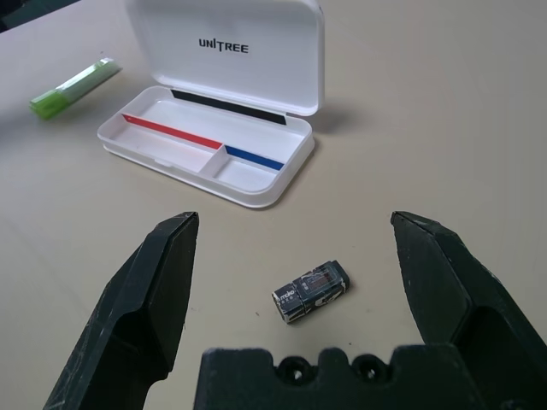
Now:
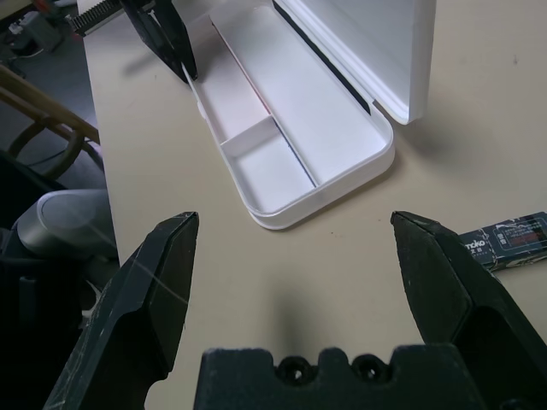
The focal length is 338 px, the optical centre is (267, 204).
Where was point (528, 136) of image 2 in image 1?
[323, 207]
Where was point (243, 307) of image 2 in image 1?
hidden
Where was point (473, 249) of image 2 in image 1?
[289, 298]
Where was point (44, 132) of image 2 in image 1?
out of view
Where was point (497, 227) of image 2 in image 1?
[302, 278]
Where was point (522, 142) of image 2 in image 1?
[320, 212]
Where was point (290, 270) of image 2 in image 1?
hidden
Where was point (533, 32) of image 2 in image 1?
[321, 135]
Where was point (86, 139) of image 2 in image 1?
out of view
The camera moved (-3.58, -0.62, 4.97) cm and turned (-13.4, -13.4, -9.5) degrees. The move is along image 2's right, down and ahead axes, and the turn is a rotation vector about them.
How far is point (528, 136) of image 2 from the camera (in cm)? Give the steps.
In image 1: (323, 207)
Lens distortion: small
Corrected for the turn = (323, 207) rotated by (13.4, 13.4, 9.5) degrees = (417, 141)
Disparity in x = 417 − 528 = -111 px
Pixels from centre = 417 − 267 = 150 px
Depth = (focal length × move right − pixels from centre × move ahead) ÷ disparity = (338 × (-3.58) − 150 × 4.97) ÷ (-111) = (-1210.04 − 745.5) ÷ (-111) = -1955.54 ÷ (-111) = 17.6 cm
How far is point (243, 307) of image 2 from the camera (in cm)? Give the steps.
In image 1: hidden, so can't triangulate
Depth ≈ 16.6 cm
